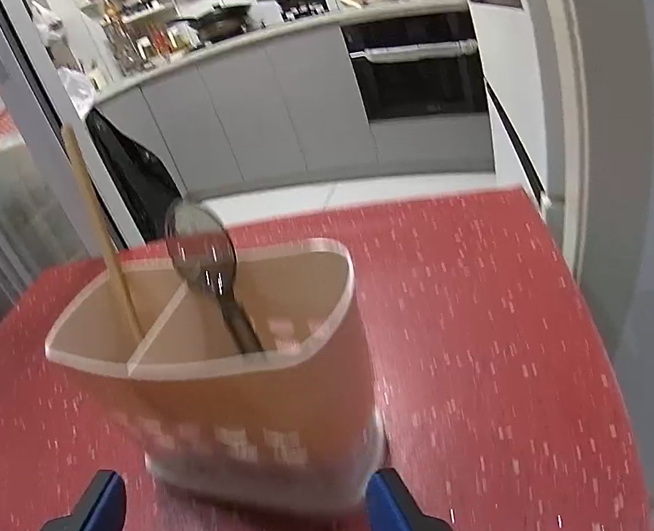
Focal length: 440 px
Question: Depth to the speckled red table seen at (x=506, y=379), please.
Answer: It's 27.1 cm away.

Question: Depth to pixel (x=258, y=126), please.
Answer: It's 199.0 cm away.

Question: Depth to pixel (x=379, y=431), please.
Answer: It's 23.6 cm away.

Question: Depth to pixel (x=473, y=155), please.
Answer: It's 182.6 cm away.

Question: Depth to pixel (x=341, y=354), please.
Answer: It's 16.0 cm away.

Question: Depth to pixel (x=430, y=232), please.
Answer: It's 44.5 cm away.

